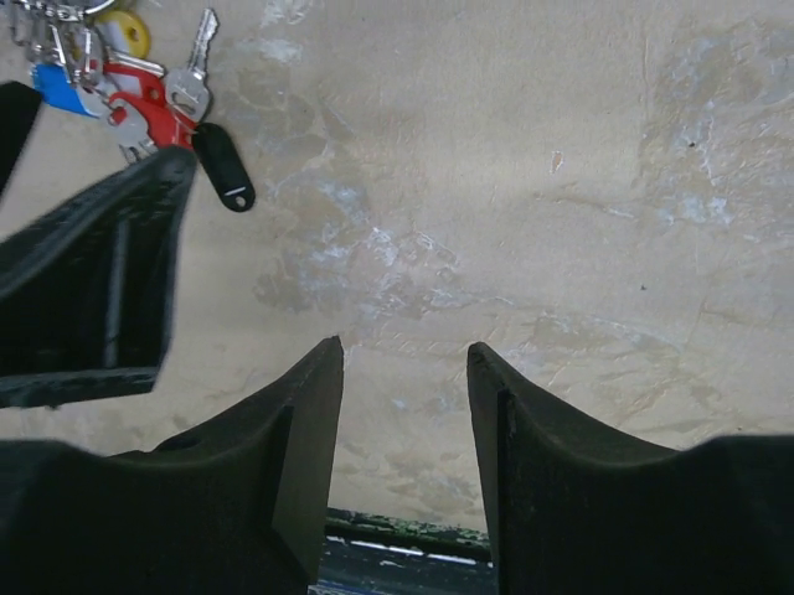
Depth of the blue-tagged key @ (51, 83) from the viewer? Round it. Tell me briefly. It's roughly 26 cm from the lens.
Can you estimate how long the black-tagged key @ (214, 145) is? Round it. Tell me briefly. 5 cm.
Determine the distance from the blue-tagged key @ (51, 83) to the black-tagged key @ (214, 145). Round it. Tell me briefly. It's about 10 cm.
